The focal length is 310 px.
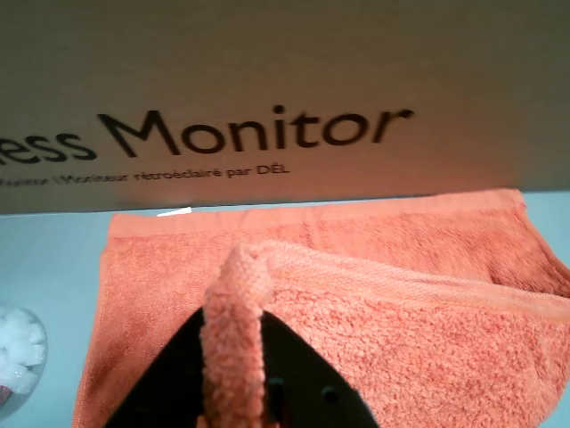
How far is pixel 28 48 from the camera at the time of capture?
0.136 meters

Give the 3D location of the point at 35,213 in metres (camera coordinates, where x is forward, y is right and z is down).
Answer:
(0.277, -0.201, -0.019)

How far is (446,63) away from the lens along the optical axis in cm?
14.5

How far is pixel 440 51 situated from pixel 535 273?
0.584ft

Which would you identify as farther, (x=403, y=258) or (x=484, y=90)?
(x=403, y=258)

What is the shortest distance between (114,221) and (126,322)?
0.086 meters

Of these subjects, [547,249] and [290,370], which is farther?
[547,249]

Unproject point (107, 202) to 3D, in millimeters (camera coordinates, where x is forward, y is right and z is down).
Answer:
(260, -128, -26)

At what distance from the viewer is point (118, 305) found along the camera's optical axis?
230 millimetres

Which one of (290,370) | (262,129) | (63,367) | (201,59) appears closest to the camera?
(290,370)

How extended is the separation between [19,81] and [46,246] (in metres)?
0.156

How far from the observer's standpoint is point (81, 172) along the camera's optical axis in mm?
220

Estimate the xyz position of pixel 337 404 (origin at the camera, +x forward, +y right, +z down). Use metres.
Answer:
(0.075, 0.019, 0.041)

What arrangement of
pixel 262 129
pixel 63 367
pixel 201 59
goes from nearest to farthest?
pixel 201 59 < pixel 262 129 < pixel 63 367

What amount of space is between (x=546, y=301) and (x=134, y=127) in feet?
0.936

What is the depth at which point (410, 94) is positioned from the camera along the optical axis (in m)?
0.160

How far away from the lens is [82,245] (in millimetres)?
262

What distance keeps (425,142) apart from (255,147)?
10.5cm

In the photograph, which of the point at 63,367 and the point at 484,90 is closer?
the point at 484,90

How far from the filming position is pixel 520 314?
202 mm

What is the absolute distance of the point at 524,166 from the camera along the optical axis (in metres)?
0.213

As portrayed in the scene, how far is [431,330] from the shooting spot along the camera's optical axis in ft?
0.661

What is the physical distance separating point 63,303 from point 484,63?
0.307 m
